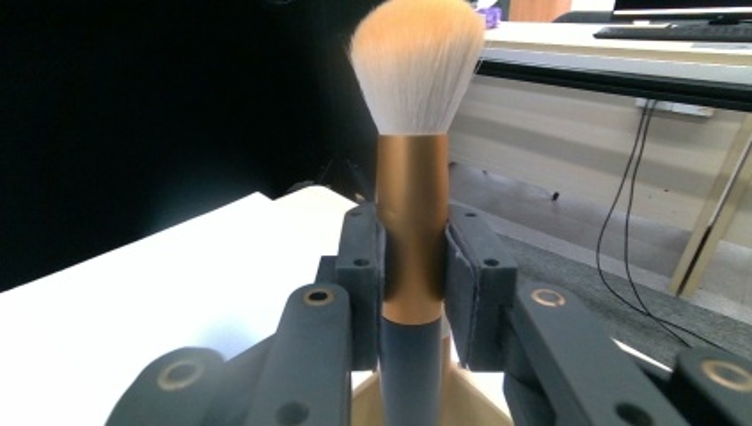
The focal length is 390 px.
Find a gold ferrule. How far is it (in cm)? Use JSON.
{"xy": [405, 208], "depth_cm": 8.5}
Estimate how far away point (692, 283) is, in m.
1.178
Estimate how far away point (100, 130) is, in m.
0.703
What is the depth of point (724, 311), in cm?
114.8
